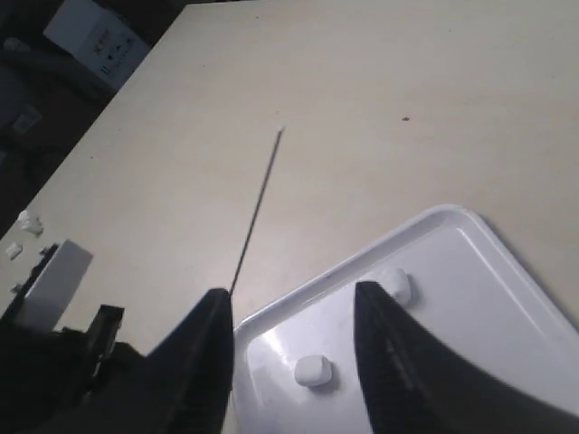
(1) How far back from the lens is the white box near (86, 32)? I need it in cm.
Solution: Around 147.2 centimetres.
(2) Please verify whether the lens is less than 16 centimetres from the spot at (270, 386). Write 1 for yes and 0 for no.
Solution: 0
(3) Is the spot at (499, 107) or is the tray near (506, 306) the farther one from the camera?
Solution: The spot at (499, 107) sits farther back.
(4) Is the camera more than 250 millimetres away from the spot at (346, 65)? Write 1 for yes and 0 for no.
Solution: 1
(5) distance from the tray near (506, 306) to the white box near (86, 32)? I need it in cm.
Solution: They're about 153.2 centimetres apart.
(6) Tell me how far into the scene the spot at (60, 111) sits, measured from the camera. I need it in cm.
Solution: Its depth is about 162.1 centimetres.
